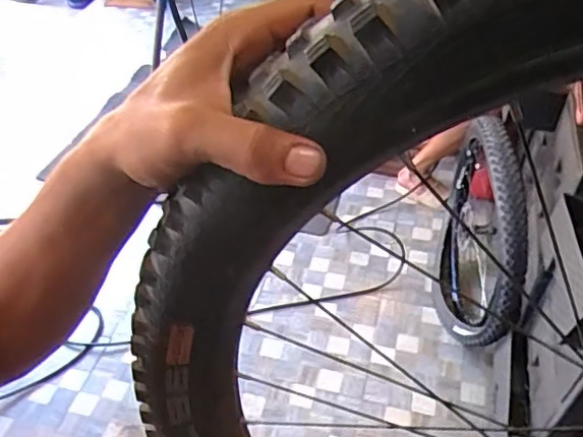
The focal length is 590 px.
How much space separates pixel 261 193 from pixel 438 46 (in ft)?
0.352

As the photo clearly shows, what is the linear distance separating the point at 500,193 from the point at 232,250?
129.0cm

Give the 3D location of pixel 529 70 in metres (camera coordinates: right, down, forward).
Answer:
(0.090, -0.056, 0.230)

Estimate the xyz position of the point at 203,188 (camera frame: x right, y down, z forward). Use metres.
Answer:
(-0.043, -0.015, 0.288)

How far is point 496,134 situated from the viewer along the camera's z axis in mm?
1597

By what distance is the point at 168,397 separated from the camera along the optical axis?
0.398m

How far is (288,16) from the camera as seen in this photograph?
284 millimetres

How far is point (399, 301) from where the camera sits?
194.3 cm

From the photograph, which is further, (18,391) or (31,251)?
(18,391)

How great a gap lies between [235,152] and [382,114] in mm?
63

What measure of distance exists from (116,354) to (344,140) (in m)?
1.686

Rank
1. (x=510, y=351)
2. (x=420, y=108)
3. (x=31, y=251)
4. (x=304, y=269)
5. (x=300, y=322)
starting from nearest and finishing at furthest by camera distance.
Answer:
(x=420, y=108), (x=31, y=251), (x=510, y=351), (x=300, y=322), (x=304, y=269)

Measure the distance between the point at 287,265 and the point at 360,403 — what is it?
1.828ft

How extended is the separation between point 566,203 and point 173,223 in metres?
1.117

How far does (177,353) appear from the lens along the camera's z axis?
1.219 feet

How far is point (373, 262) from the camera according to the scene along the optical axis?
2.052m

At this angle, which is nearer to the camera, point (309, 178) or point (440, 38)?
point (440, 38)

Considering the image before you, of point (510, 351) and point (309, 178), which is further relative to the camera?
point (510, 351)

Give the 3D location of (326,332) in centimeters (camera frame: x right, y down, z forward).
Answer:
(10.4, 34.7, 180.9)

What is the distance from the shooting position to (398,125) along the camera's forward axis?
25.1cm

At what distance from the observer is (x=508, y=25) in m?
0.210

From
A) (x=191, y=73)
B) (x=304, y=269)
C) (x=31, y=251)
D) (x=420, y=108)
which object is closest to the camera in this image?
(x=420, y=108)

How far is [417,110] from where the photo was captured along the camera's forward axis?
24.4cm
